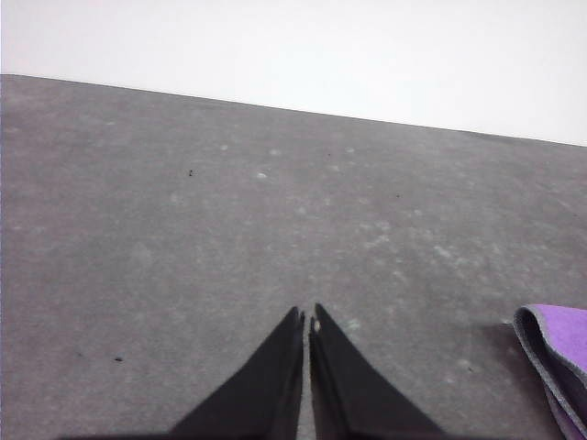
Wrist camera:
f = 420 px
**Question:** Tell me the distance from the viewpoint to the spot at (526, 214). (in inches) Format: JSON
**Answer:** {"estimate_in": 19.7}

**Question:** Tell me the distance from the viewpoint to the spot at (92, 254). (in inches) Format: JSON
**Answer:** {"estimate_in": 12.6}

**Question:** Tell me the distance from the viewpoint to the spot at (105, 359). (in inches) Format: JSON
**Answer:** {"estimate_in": 9.6}

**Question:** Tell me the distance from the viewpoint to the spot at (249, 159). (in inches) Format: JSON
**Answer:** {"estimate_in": 20.3}

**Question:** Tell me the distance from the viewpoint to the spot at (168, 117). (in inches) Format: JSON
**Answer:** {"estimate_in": 23.4}

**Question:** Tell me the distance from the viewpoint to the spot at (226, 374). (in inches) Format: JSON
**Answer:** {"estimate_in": 9.7}

